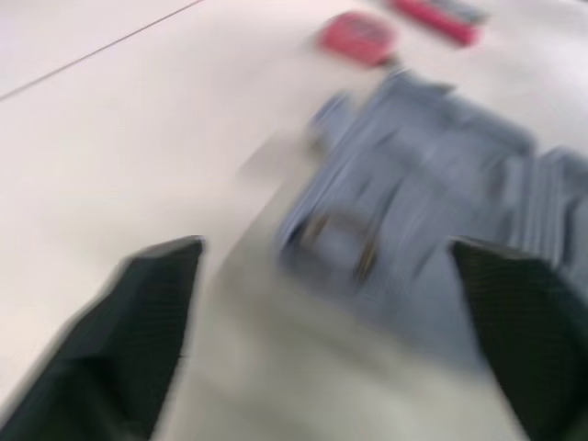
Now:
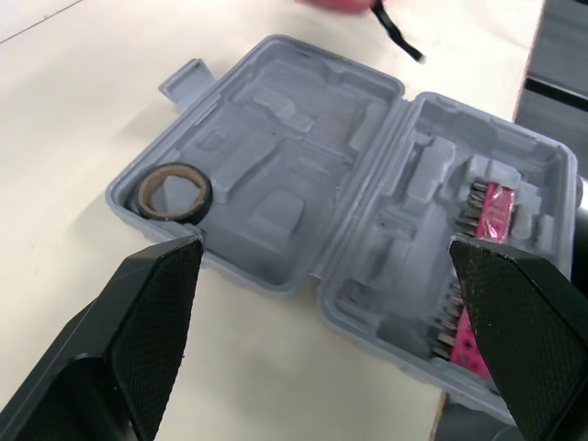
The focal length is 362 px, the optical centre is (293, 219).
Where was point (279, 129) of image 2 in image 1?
[427, 175]
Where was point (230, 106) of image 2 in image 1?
[372, 145]
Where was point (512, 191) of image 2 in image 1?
out of view
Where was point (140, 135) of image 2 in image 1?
[276, 169]
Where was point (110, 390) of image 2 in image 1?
on the gripper
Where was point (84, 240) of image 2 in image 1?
[244, 298]
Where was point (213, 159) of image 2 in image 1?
[372, 206]
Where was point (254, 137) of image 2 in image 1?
[410, 184]
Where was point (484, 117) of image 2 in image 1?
out of view
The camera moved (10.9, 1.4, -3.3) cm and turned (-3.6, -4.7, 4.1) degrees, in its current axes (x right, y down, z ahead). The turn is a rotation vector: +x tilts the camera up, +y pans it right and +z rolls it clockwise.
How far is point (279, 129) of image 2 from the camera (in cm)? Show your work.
In image 1: (427, 175)
Lens distortion: small
Without the rotation = (427, 175) rotated by (3.6, 4.7, -4.1) degrees = (459, 139)
Shift in x = 459 − 279 = 180 px
Pixels from centre = 459 − 293 = 166 px
Depth = (focal length × move right − pixels from centre × move ahead) / shift = (362 × 10.9 − 166 × (-3.3)) / 180 = (3945.8 − (-547.8)) / 180 = 4493.6 / 180 = 25.0 cm
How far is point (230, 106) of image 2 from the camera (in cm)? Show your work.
In image 1: (372, 145)
Lens distortion: small
Without the rotation = (372, 145) rotated by (3.6, 4.7, -4.1) degrees = (399, 112)
Shift in x = 399 − 230 = 169 px
Pixels from centre = 399 − 293 = 106 px
Depth = (focal length × move right − pixels from centre × move ahead) / shift = (362 × 10.9 − 106 × (-3.3)) / 169 = (3945.8 − (-349.8)) / 169 = 4295.6 / 169 = 25.4 cm
